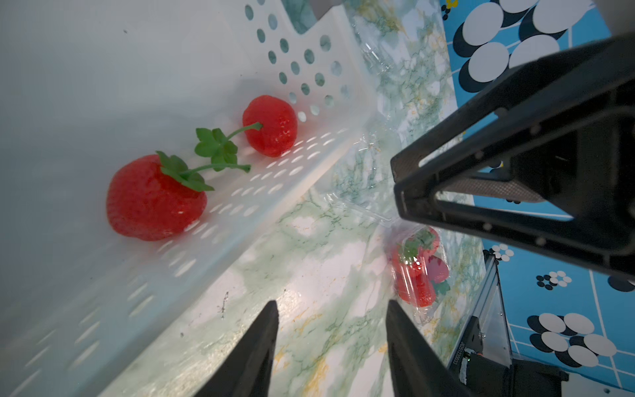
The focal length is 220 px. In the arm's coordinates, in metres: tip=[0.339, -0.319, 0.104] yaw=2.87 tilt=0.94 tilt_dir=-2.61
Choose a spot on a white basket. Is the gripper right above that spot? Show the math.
White basket: pixel (120, 73)
Going straight down, the gripper lands at: (241, 278)
Error right in the image ≈ -0.076 m
Error up in the image ≈ 0.112 m
Image right, in the arm's axes = (cos(yaw), sin(yaw)) = (cos(2.87), sin(2.87)) = (-0.963, 0.268)
Image up, in the arm's axes = (-sin(yaw), cos(yaw)) = (-0.268, -0.963)
Move = error right * image right + error up * image up = -0.076 * (-0.963, 0.268) + 0.112 * (-0.268, -0.963) = (0.043, -0.128) m
New position = tip + move = (0.339, -0.319) + (0.043, -0.128) = (0.382, -0.447) m
Distance to move = sqrt(0.043^2 + (-0.128)^2) = 0.135 m
Lined up (within 0.02 m)? 0.135 >= 0.02, so no
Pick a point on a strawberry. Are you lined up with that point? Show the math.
Strawberry: pixel (268, 110)
Going straight down, the gripper lands at: (241, 278)
Error right in the image ≈ 0.000 m
Error up in the image ≈ 0.108 m
Image right, in the arm's axes = (cos(yaw), sin(yaw)) = (cos(2.87), sin(2.87)) = (-0.963, 0.268)
Image up, in the arm's axes = (-sin(yaw), cos(yaw)) = (-0.268, -0.963)
Move = error right * image right + error up * image up = 0.000 * (-0.963, 0.268) + 0.108 * (-0.268, -0.963) = (-0.029, -0.104) m
New position = tip + move = (0.339, -0.319) + (-0.029, -0.104) = (0.310, -0.423) m
Distance to move = sqrt((-0.029)^2 + (-0.104)^2) = 0.108 m
Lined up (within 0.02 m)? 0.108 >= 0.02, so no
